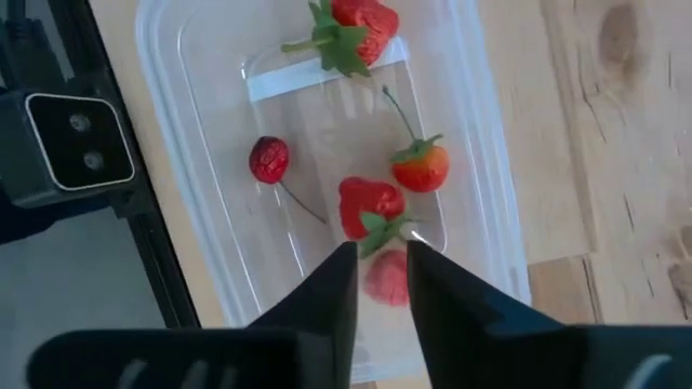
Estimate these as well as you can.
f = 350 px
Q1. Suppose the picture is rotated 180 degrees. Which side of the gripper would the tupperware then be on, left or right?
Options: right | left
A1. right

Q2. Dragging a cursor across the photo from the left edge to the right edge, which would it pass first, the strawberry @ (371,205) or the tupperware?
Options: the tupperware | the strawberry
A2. the tupperware

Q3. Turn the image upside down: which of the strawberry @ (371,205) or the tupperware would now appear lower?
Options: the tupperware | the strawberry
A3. the tupperware

